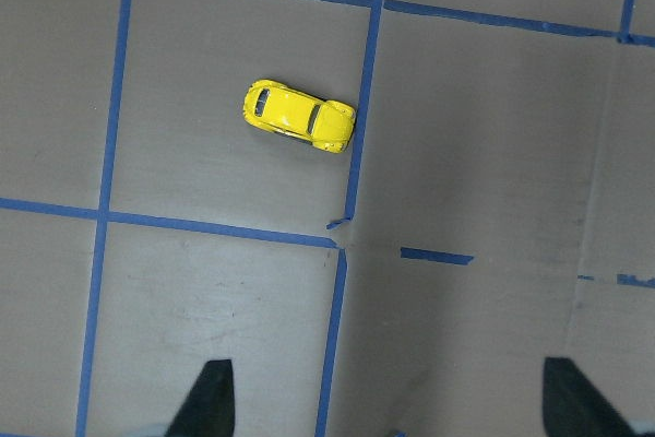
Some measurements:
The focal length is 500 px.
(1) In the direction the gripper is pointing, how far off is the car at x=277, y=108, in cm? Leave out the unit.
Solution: 31.7
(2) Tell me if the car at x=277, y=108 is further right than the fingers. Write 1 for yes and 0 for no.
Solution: 0
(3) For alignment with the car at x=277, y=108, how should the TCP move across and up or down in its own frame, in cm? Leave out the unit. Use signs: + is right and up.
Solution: -8.1, 9.2
